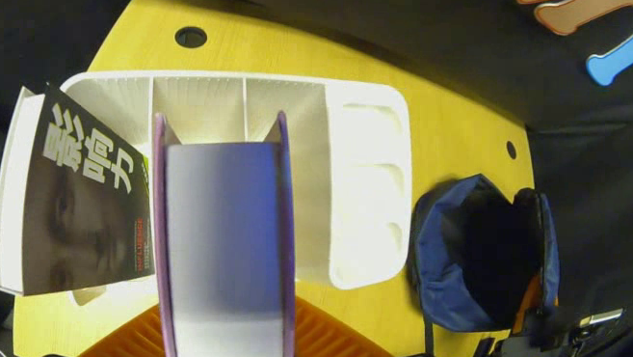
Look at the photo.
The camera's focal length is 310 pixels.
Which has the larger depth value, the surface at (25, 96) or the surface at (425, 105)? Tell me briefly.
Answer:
The surface at (425, 105).
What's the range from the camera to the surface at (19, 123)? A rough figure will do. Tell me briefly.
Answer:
Around 124 mm.
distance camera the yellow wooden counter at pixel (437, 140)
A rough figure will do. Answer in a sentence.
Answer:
It's about 598 mm away.
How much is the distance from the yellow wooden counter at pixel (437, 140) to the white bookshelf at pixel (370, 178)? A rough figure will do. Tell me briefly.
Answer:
roughly 351 mm
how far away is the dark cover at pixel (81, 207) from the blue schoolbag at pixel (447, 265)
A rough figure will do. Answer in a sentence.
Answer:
It's about 565 mm.
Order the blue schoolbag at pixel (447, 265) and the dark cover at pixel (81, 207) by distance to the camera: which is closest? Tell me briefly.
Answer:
Looks like the dark cover.
